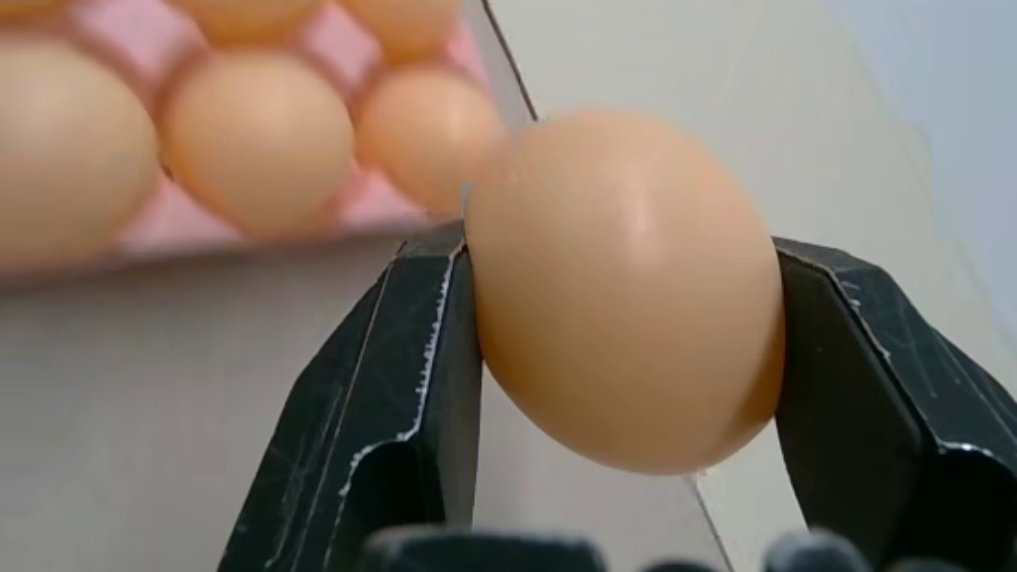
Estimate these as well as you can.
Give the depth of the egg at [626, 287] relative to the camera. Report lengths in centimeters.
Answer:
7.9
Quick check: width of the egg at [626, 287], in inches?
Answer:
1.4
